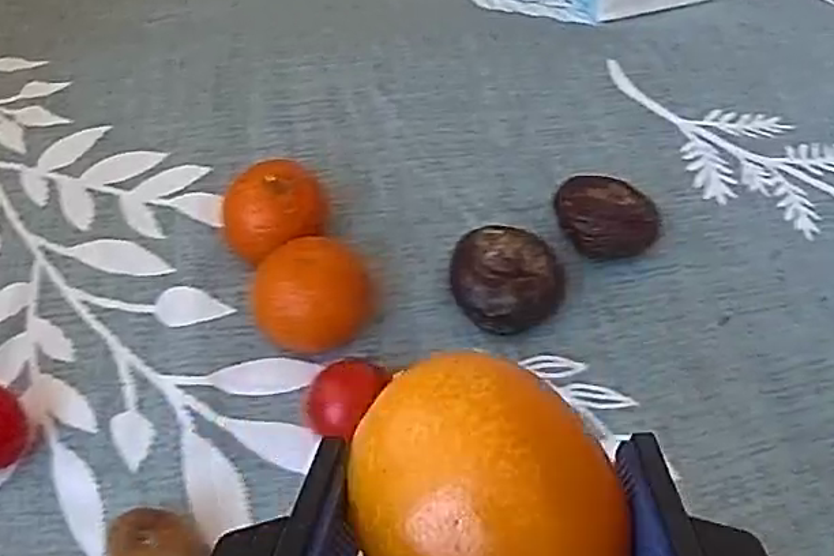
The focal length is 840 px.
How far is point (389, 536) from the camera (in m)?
0.099
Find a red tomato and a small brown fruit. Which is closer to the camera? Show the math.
Red tomato: pixel (348, 387), depth ≈ 24.4 cm
Small brown fruit: pixel (605, 214), depth ≈ 30.8 cm
Depths: 24.4 < 30.8
Answer: red tomato
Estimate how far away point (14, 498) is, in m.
0.221
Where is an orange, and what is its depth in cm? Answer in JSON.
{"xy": [492, 522], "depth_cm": 9.5}
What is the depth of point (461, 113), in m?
0.379
